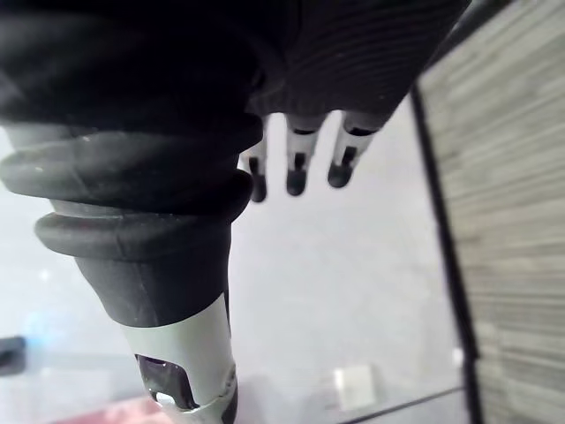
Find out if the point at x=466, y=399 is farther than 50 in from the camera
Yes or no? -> No.
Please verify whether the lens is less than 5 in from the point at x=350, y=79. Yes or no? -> Yes.
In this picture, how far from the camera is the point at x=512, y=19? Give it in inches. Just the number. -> 21.7
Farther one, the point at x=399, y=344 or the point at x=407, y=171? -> point at x=407, y=171
